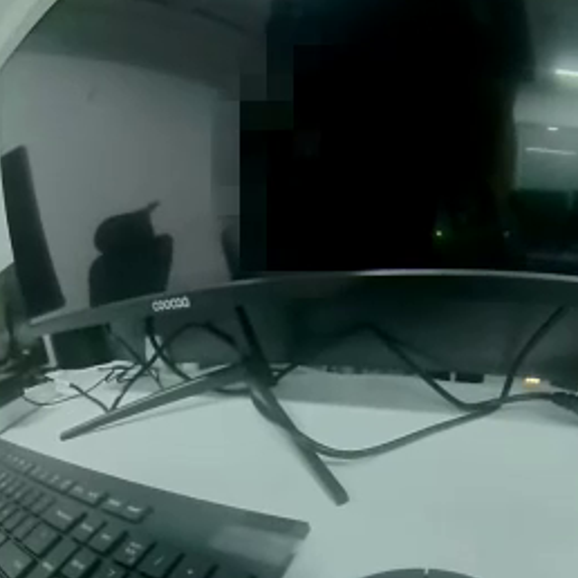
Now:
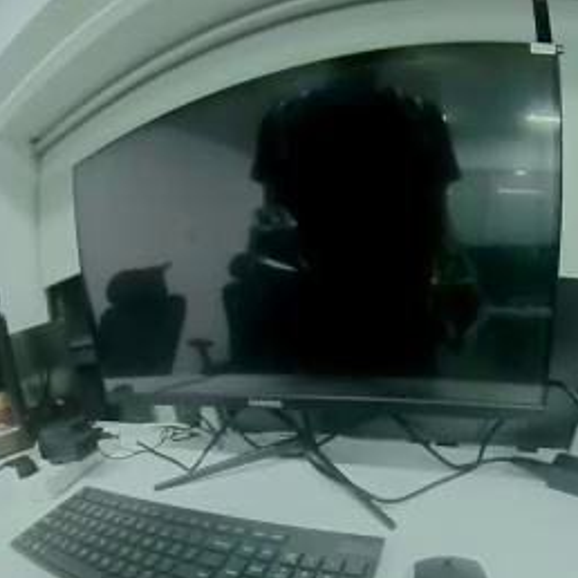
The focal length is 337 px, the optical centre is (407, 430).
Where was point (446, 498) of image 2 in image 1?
[444, 454]
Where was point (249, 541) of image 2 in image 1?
[96, 513]
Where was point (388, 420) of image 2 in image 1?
[372, 338]
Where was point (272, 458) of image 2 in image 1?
[203, 394]
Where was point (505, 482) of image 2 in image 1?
[543, 430]
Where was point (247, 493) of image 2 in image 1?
[152, 442]
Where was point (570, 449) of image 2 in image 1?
out of view
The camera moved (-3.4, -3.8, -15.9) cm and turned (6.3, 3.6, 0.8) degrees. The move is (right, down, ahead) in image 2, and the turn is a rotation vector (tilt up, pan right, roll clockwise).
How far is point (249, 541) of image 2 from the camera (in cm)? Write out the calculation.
Match in image 1: (96, 513)
Lens distortion: too large to triangulate
Estimated depth ≈ 28.8 cm
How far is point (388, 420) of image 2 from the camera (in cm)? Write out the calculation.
Match in image 1: (372, 338)
Lens distortion: small
Corrected for the turn = (372, 338) rotated by (-6.3, -3.6, -0.8) degrees = (350, 377)
Shift in y = 377 − 420 = -43 px
Pixels from centre = 377 − 430 = -53 px
Depth = (focal length × move down − pixels from centre × move ahead) / shift = (337 × (-3.8) − (-53) × (-15.9)) / (-43) = (-1280.6 − 842.7) / (-43) = -2123.3 / (-43) = 49.4 cm
